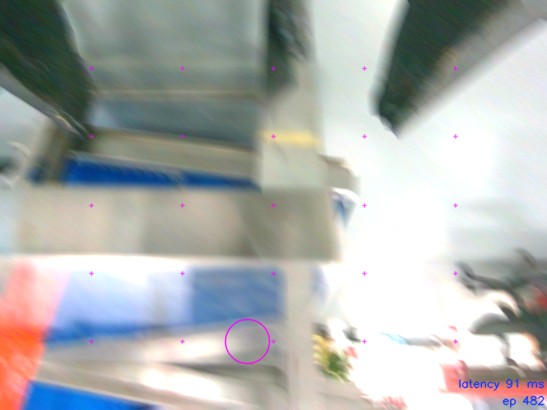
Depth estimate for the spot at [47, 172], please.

The camera is 83.8 cm from the spot at [47, 172].

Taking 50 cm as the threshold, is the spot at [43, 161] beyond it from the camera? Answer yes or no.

Yes.

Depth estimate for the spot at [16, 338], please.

The depth is 36.0 cm.

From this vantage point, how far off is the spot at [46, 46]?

Roughly 8.0 cm.

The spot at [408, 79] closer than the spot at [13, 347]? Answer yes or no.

Yes.

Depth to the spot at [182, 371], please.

66.8 cm from the camera.

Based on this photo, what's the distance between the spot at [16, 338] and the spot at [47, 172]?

Approximately 59.0 cm.

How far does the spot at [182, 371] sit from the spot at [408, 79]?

They're about 72.0 cm apart.

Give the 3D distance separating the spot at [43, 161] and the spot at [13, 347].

That's roughly 60.5 cm.

